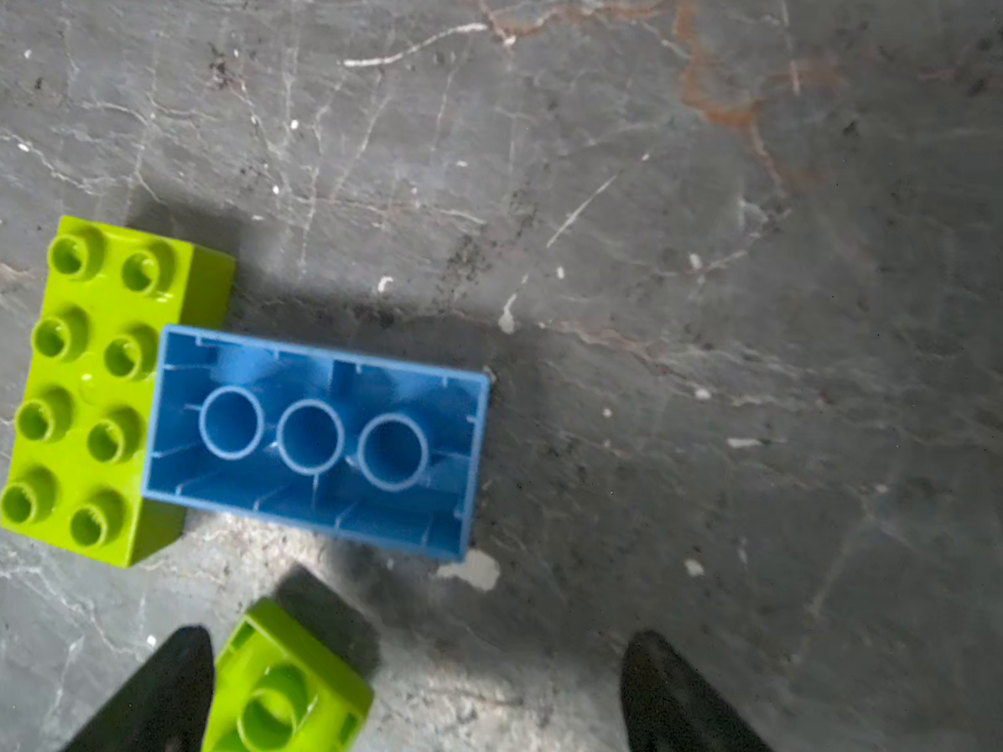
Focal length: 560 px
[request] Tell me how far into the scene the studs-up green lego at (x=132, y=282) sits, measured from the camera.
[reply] ~0.113 metres
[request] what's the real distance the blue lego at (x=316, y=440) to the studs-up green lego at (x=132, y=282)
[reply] ~0.047 metres
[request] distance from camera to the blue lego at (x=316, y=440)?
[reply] ~0.110 metres
